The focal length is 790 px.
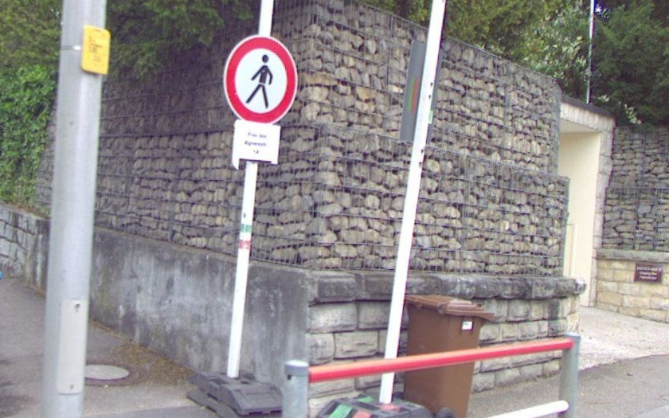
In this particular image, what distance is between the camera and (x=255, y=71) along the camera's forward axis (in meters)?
5.41

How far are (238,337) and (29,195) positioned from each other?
6.07 meters

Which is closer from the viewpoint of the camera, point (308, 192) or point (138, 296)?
point (308, 192)

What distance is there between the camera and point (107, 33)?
3.64 m

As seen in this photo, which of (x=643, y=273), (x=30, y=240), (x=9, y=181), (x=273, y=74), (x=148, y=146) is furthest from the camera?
(x=643, y=273)

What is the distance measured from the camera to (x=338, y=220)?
5.81 meters

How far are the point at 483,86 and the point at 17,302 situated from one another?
5378 mm

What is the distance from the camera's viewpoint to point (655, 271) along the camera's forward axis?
13.9 meters

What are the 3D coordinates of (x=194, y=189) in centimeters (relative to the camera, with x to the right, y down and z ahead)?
(-128, -17, 713)

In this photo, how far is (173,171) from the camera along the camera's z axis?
24.1ft

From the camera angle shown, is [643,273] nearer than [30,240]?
No

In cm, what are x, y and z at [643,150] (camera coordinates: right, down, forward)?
(497, -92, 1437)

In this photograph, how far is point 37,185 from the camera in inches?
410

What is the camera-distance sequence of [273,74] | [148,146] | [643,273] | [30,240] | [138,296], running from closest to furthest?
[273,74] < [138,296] < [148,146] < [30,240] < [643,273]

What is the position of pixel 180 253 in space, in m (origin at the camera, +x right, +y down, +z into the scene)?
(-1.34, 0.37, 6.78)

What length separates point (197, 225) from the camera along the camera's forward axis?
22.4 ft

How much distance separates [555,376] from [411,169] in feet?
11.0

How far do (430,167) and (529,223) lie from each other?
184 cm

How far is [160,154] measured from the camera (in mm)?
7659

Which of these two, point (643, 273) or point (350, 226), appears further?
point (643, 273)

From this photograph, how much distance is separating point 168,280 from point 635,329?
7.54m

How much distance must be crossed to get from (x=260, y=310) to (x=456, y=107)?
2.78 metres

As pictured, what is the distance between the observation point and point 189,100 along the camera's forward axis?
23.7 ft
